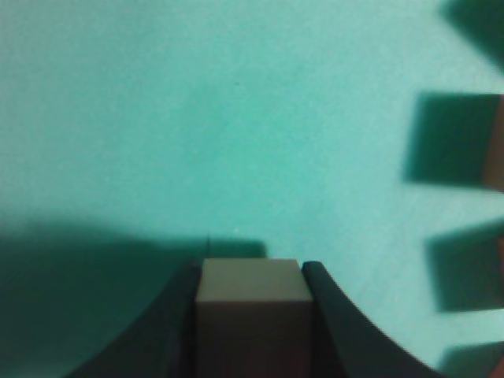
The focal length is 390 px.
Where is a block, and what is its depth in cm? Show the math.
Pixel: (254, 302)
Edges: (196, 318), (310, 318)
Size in the image = 310 - 196 = 114 px
Real size: about 2.9 cm
Distance = focal length * real size / size in the image = 390 * 2.9 / 114 = 9.9 cm
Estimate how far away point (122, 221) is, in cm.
13.5
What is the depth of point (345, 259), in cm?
14.0
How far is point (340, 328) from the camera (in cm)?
8.1
